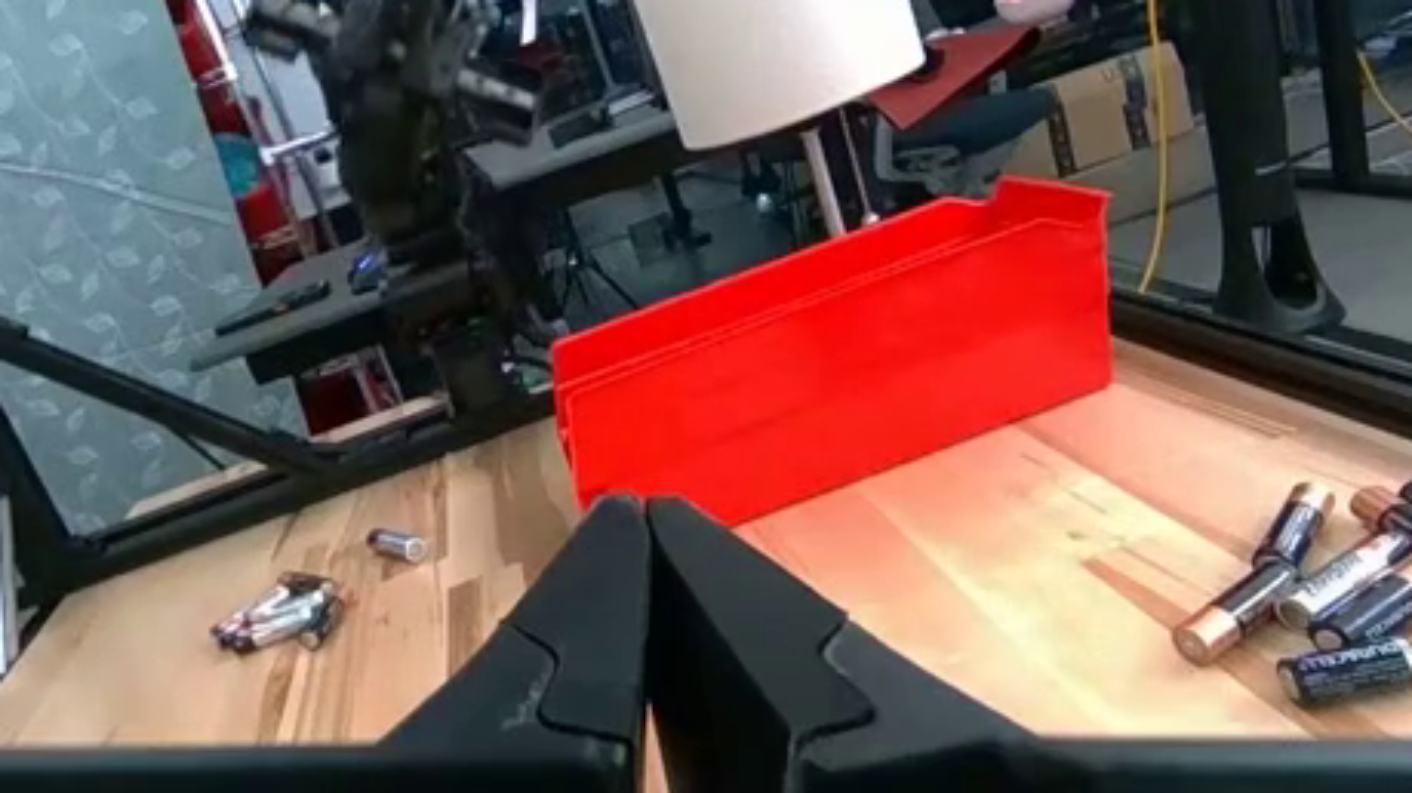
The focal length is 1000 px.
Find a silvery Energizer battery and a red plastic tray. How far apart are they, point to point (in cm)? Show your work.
Silvery Energizer battery: at (1364, 564), depth ≈ 32.1 cm
Red plastic tray: at (915, 333), depth ≈ 49.2 cm
Difference across the image ≈ 11.9 cm
Depth difference = 49.2 − 32.1 = 17.1 cm
Distance = √(difference across the image² + depth difference²) = √(11.9² + 17.1²) = 20.8 cm
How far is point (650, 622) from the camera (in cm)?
8.1
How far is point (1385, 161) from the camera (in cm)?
305.8
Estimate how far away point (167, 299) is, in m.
2.350
